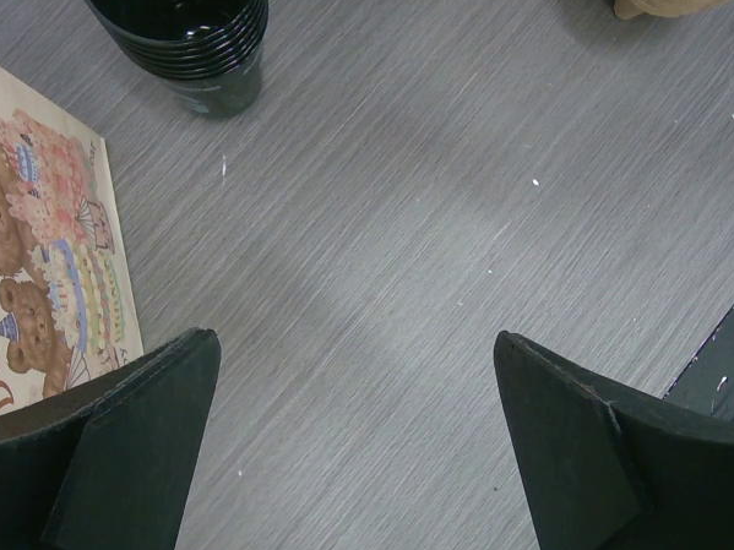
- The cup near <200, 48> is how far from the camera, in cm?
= 25.2
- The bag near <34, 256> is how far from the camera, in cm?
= 23.6
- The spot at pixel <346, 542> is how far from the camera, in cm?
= 34.8
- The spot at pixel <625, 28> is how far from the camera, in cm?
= 39.8
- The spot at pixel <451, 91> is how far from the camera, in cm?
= 37.9
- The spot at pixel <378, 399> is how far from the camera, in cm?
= 35.7
